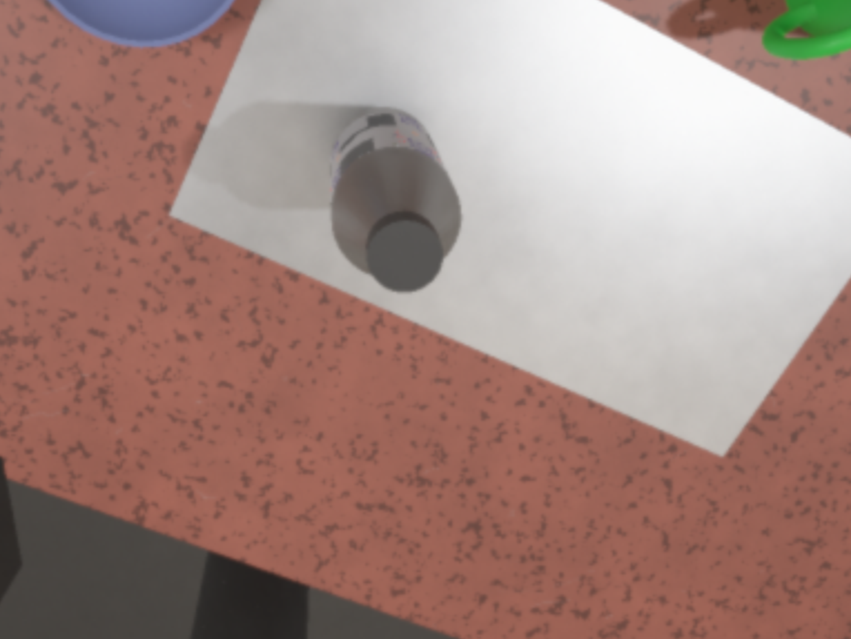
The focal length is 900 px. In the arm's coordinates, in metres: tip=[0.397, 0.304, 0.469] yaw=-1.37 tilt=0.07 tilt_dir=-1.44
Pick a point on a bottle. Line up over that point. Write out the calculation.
Bottle: pixel (393, 199)
Spot straight below the gripper: (364, 48)
Error right in the image ≈ 0.007 m
Error up in the image ≈ -0.043 m
Image right, in the arm's axes = (cos(yaw), sin(yaw)) = (cos(-1.37), sin(-1.37)) = (0.199, -0.980)
Image up, in the arm's axes = (-sin(yaw), cos(yaw)) = (0.980, 0.199)
Move = error right × image right + error up × image up = 0.007 × (0.199, -0.980) + (-0.043) × (0.980, 0.199) = (-0.041, -0.015) m
Goal = tip + move = (0.397, 0.304) + (-0.041, -0.015) = (0.356, 0.289) m
Distance to move = √((-0.041)² + (-0.015)²) = 0.044 m
Lined up before moving (within 0.02 m)? 0.044 ≥ 0.02, so no
